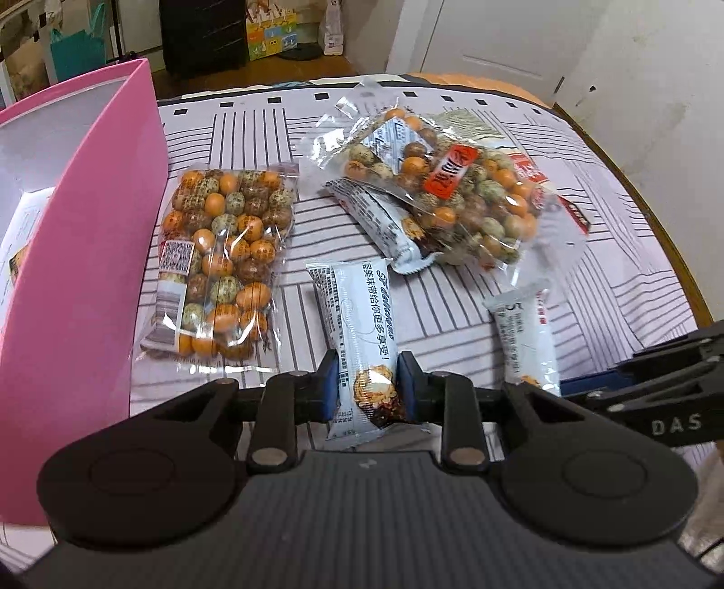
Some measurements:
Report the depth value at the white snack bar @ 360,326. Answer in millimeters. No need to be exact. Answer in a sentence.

That's 151 millimetres.

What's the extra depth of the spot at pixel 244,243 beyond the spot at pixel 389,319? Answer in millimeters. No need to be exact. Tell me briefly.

44 millimetres.

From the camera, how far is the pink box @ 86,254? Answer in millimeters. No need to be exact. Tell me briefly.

Roughly 122 millimetres from the viewpoint.

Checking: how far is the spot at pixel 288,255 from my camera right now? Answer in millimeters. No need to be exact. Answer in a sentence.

The camera is 222 millimetres from the spot at pixel 288,255.

